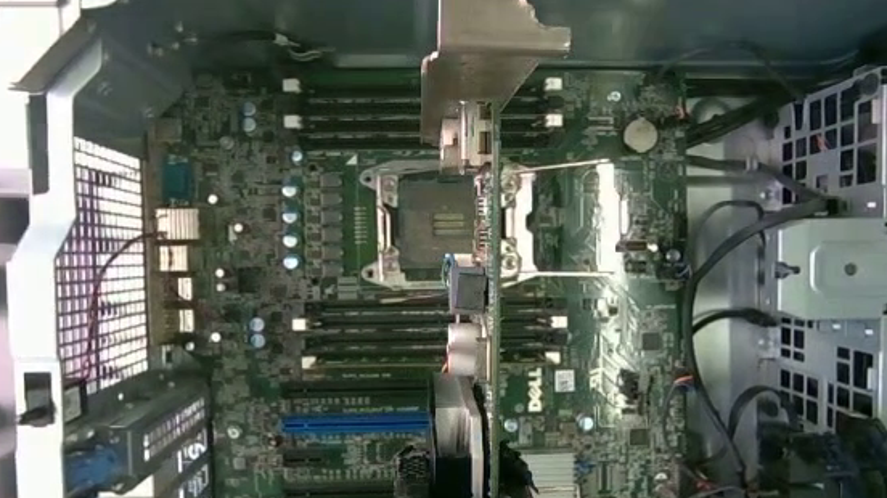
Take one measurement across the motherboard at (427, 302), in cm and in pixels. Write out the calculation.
Actual size ≈ 29.9 cm
Edges: (163, 300), (677, 304)
Apparent size = √((677 − 163)² + (304 − 300)²) = 514 px
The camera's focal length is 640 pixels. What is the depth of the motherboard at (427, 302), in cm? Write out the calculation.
Depth = focal length × actual size ÷ apparent size = 640 × 29.9 ÷ 514 = 37.2 cm
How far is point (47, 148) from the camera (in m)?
0.234
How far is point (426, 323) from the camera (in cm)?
37.3
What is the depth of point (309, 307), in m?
0.358
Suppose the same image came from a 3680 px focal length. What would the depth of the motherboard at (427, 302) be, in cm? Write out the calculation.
Depth = focal length × actual size ÷ apparent size = 3680 × 29.9 ÷ 514 = 214.1 cm
